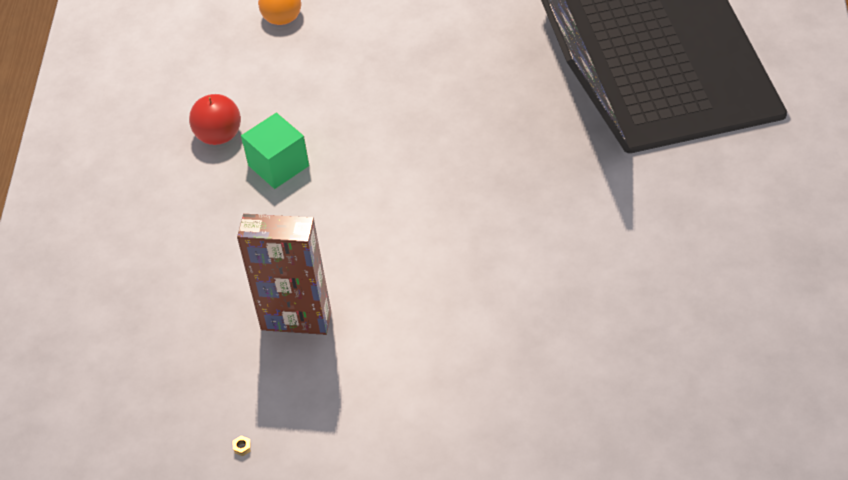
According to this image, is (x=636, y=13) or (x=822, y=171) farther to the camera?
(x=636, y=13)

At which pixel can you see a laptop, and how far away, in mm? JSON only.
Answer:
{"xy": [665, 68], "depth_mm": 2156}

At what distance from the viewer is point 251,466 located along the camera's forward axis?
71.22 inches

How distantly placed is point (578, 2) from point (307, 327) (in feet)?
2.232

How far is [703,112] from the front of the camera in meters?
2.099

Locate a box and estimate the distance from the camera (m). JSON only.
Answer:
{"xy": [285, 273], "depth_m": 1.829}

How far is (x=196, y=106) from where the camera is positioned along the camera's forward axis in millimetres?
2101

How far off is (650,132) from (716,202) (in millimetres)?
141

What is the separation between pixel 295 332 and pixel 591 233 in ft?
1.329

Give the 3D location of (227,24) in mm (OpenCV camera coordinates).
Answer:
(-293, -322, 2289)

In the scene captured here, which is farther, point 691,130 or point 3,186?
point 3,186

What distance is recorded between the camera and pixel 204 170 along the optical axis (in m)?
2.108

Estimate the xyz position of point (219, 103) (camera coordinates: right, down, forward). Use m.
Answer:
(-0.280, -0.187, 2.097)

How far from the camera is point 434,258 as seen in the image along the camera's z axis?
198.6 centimetres

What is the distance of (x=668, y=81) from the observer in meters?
2.138

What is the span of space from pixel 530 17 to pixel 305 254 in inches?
25.47

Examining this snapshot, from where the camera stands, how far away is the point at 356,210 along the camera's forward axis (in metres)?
2.045

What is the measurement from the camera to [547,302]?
1.930 m

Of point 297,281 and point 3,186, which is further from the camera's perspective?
point 3,186
